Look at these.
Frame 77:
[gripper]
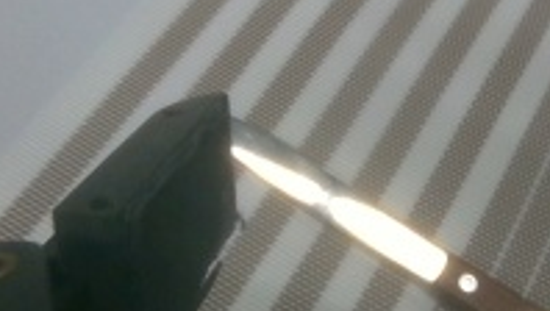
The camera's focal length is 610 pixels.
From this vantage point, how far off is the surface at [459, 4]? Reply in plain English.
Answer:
I'd say 235 mm.
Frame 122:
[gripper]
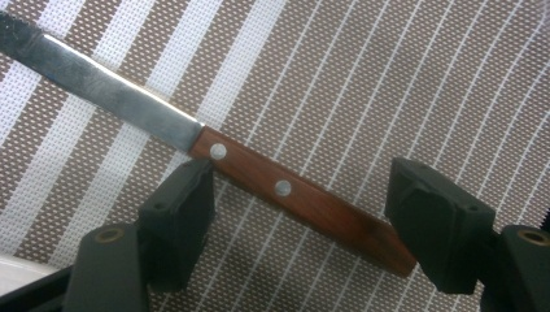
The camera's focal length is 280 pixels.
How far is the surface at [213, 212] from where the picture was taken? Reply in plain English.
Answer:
The surface at [213, 212] sits about 91 mm away.
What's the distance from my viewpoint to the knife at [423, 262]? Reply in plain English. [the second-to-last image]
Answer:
That's 206 mm.
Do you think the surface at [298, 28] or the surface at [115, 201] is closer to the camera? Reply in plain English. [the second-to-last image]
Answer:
The surface at [115, 201], I think.
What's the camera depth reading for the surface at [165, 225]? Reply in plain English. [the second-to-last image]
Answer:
The depth is 77 mm.
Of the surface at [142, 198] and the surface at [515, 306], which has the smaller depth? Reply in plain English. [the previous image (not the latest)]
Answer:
the surface at [142, 198]
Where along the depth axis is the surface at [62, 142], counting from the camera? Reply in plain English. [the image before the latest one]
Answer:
Around 226 mm.
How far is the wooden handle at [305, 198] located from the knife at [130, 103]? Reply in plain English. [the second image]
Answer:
approx 80 mm
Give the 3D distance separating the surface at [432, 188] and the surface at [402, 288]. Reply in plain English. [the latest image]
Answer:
Looks like 76 mm.
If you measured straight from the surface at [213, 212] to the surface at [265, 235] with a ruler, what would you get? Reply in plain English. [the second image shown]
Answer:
Somewhere around 37 mm.
